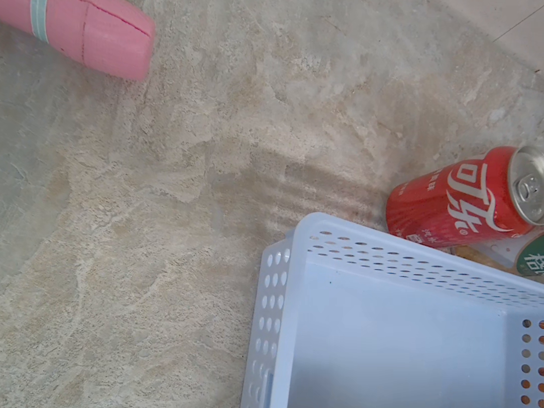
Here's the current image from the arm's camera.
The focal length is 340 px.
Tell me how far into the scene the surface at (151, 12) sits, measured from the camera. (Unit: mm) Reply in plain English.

About 273 millimeters.

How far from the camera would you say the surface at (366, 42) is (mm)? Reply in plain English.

It's roughly 366 millimeters from the lens.

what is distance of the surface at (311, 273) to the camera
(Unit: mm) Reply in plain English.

It's roughly 280 millimeters from the lens.

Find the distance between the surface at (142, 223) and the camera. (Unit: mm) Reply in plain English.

It's 234 millimeters away.

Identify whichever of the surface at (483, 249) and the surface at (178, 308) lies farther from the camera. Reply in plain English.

The farther one is the surface at (483, 249).

